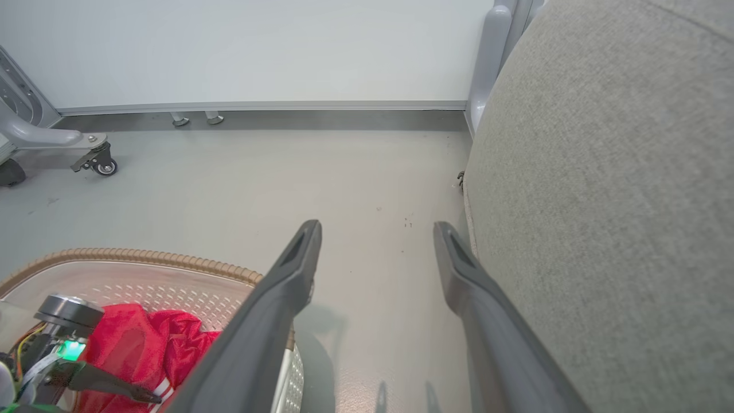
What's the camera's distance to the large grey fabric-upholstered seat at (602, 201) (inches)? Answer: About 4.5 inches.
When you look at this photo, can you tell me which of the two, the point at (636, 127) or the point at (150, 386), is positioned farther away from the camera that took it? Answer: The point at (150, 386).
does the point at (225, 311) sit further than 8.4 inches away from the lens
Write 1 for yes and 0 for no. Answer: 1
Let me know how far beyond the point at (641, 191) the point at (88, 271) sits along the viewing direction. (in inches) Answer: About 6.6 inches.
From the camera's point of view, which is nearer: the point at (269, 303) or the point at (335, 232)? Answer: The point at (269, 303).
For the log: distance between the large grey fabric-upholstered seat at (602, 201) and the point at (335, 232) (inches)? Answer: About 14.3 inches.
